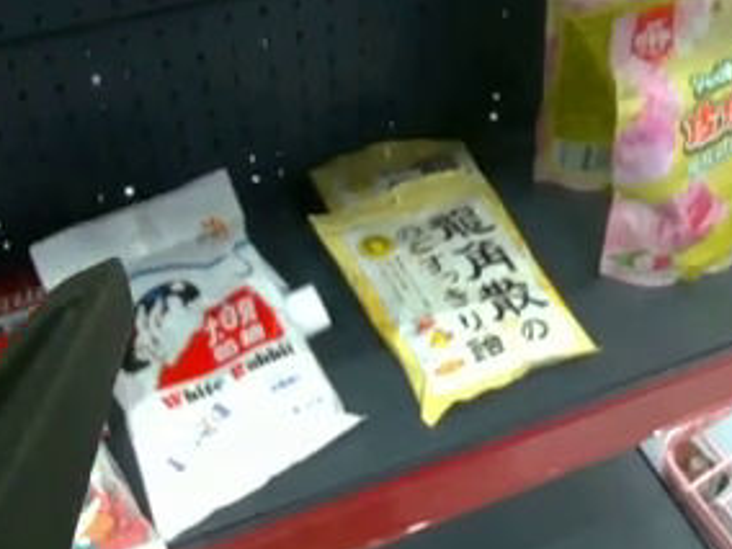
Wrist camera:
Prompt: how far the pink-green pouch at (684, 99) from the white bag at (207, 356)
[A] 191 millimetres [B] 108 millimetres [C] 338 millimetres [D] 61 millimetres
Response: [C]

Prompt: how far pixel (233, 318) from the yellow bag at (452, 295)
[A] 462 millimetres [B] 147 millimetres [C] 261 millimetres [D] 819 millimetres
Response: [B]

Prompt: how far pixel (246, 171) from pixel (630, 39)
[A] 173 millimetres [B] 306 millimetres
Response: [B]

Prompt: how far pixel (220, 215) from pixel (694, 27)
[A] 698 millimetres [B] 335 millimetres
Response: [B]

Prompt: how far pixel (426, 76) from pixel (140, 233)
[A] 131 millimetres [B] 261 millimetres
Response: [B]

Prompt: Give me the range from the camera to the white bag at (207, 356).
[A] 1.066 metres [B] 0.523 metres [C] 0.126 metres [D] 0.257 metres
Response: [B]

